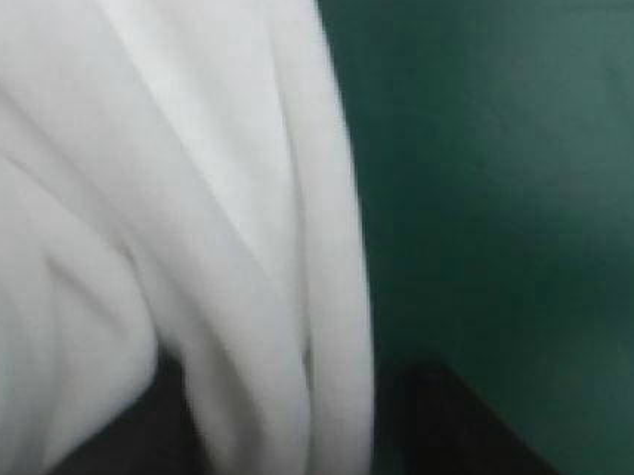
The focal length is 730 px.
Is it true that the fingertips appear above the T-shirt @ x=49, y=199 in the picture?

No.

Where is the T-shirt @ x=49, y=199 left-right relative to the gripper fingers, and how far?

Close to 39mm to the left.

